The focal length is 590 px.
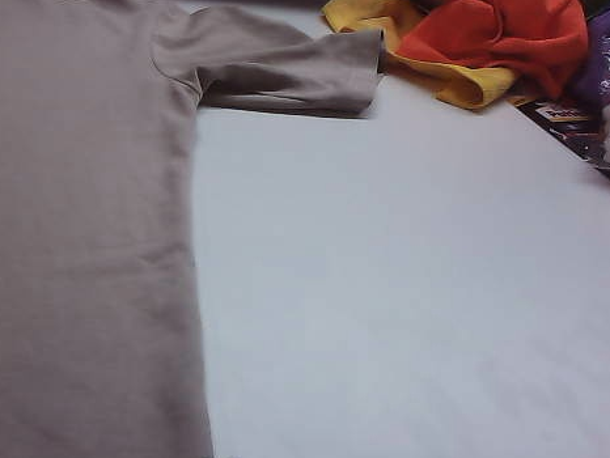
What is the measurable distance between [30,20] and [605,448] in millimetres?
550

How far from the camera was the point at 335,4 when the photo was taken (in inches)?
27.65

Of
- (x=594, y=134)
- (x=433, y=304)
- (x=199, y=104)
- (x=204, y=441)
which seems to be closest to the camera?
(x=204, y=441)

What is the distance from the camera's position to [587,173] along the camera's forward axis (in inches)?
19.33

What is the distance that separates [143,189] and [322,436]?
0.190 m

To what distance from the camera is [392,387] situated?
0.271m

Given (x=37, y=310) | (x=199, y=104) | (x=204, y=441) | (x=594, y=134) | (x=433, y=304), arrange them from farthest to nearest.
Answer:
(x=594, y=134) → (x=199, y=104) → (x=433, y=304) → (x=37, y=310) → (x=204, y=441)

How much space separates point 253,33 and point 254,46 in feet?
0.094

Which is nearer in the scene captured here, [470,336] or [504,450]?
[504,450]

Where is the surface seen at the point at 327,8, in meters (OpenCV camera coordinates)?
(0.026, -0.255, 0.700)

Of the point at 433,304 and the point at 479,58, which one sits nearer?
the point at 433,304

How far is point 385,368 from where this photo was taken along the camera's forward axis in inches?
11.01

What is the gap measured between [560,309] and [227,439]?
20.8 centimetres

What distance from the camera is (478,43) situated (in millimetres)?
600

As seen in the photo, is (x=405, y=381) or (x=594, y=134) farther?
(x=594, y=134)

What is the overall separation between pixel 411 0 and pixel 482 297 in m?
0.453

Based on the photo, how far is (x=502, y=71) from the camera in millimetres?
584

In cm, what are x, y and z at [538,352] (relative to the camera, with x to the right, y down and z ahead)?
(11.8, 6.3, 30.8)

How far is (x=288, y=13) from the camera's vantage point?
69.7 cm

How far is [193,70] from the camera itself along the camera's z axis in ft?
1.539

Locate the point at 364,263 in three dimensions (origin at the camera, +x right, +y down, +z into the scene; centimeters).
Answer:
(3.4, 2.0, 34.2)

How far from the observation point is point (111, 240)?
0.315 metres

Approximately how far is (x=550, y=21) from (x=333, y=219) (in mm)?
359
